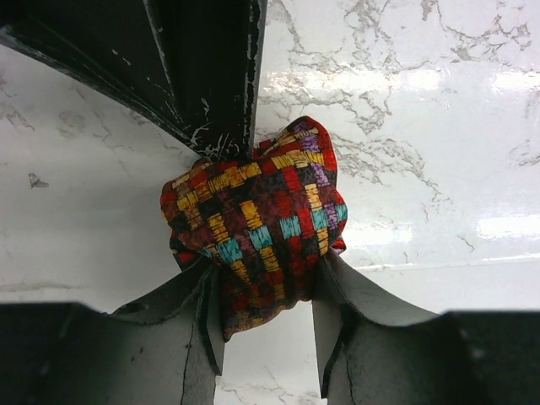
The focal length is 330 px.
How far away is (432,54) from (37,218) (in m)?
0.209

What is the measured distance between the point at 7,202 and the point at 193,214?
10.8 centimetres

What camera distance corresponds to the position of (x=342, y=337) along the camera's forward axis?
0.240ft

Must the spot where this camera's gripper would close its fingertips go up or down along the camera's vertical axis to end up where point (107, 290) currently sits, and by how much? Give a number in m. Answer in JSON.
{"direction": "down", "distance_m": 0.026}

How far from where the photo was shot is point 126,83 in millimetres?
94

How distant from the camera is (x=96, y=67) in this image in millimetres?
89

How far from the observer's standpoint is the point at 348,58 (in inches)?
6.25

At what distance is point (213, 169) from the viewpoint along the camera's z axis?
11.8 cm

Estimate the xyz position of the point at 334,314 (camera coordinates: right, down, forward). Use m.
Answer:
(0.015, 0.027, 0.082)

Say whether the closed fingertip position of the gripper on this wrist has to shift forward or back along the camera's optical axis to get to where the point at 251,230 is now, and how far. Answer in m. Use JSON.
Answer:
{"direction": "back", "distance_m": 0.039}

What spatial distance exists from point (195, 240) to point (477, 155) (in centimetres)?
15.3

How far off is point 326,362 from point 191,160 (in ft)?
0.355

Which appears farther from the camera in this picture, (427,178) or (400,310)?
(427,178)

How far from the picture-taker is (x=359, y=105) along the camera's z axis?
0.537ft

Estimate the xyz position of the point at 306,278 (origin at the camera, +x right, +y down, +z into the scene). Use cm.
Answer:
(1.1, 2.7, 12.0)

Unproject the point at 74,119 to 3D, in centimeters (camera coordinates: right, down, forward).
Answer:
(-9.3, -3.9, 15.2)

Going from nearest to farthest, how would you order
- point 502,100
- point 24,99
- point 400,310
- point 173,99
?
point 400,310 → point 173,99 → point 24,99 → point 502,100

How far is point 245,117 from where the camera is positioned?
107mm

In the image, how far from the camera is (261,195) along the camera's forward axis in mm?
113

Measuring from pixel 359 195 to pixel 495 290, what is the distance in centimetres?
10.3

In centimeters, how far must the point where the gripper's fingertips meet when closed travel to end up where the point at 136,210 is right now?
7.0

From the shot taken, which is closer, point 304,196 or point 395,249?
point 304,196

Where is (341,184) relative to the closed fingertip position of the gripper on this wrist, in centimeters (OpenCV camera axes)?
(3.6, -2.9, 2.1)

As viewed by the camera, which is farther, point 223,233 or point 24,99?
point 24,99

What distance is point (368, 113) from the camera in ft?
0.540

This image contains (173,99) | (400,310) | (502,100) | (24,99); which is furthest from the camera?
(502,100)

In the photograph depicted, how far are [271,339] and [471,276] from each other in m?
0.119
